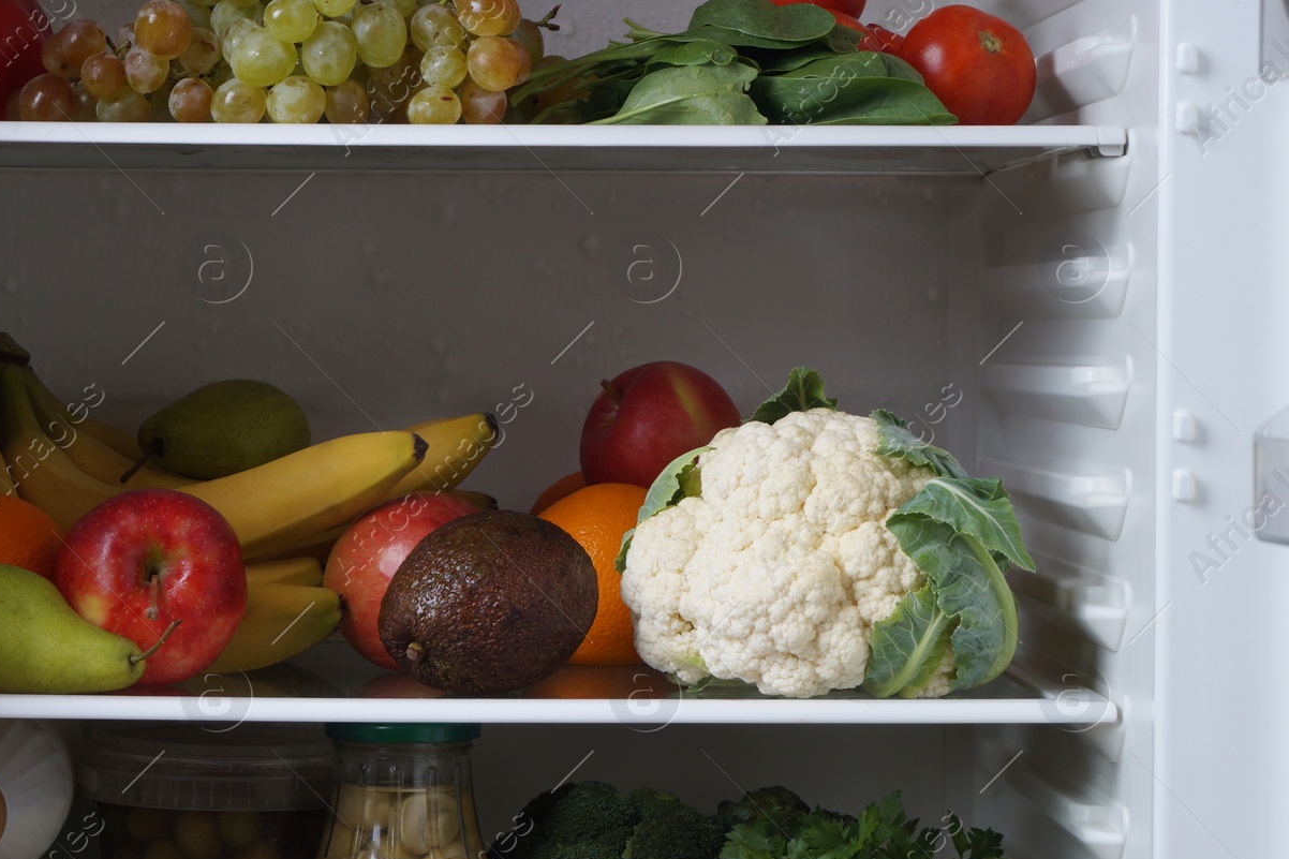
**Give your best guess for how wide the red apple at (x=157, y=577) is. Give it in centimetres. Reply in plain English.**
The true width of the red apple at (x=157, y=577) is 7.5 cm.

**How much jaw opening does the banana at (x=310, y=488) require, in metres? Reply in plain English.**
The span of the banana at (x=310, y=488) from edge to edge is 0.035 m.

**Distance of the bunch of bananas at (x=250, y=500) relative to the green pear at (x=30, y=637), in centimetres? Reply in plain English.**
The bunch of bananas at (x=250, y=500) lies at a distance from the green pear at (x=30, y=637) of about 12.8 cm.

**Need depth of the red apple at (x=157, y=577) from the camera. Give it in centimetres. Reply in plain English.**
The red apple at (x=157, y=577) lies at roughly 66.3 cm from the camera.

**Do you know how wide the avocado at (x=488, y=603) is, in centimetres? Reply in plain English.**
A grasp on the avocado at (x=488, y=603) requires a jaw opening of about 7.0 cm.

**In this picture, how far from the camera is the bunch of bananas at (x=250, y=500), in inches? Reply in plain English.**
In camera coordinates, the bunch of bananas at (x=250, y=500) has a depth of 29.0 in.

